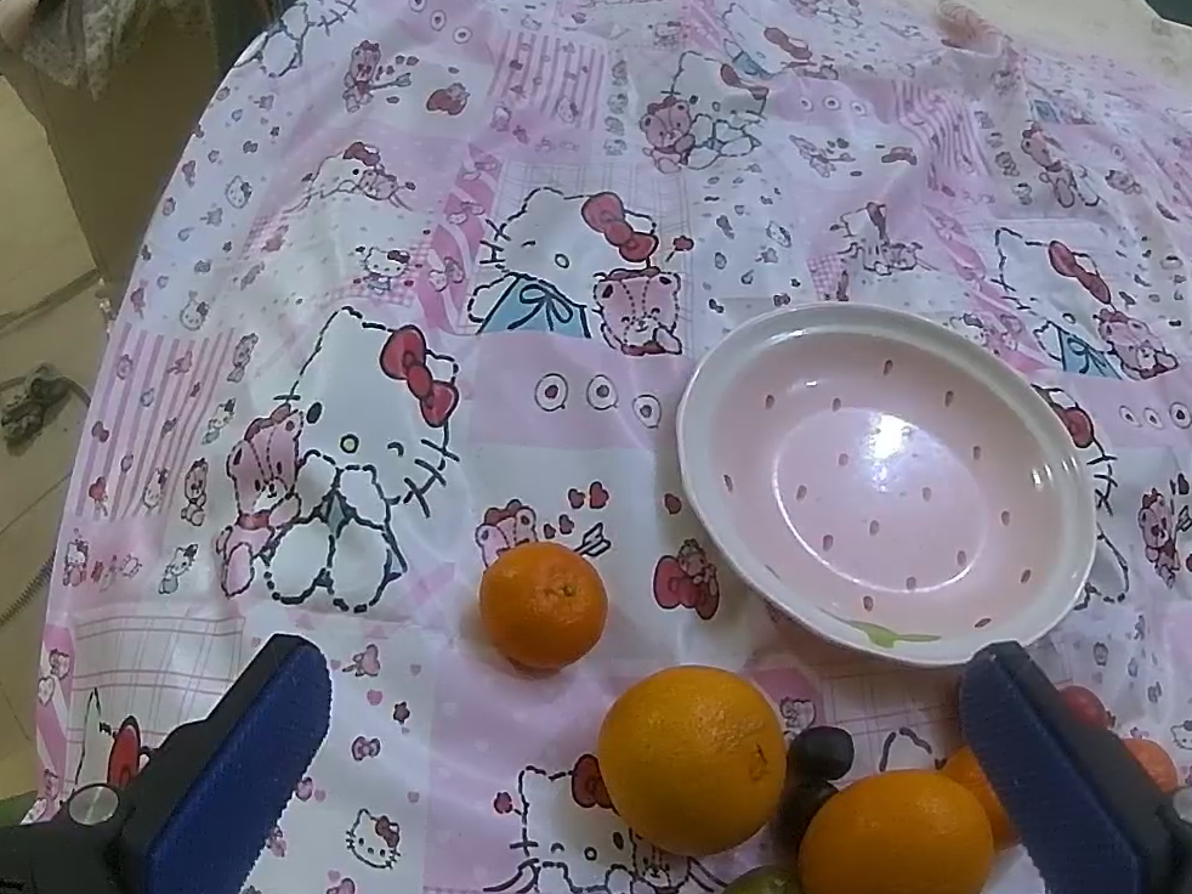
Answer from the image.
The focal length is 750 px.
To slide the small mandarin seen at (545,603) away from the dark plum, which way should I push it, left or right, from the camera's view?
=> left
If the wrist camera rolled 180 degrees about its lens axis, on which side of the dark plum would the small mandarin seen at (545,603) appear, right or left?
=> right
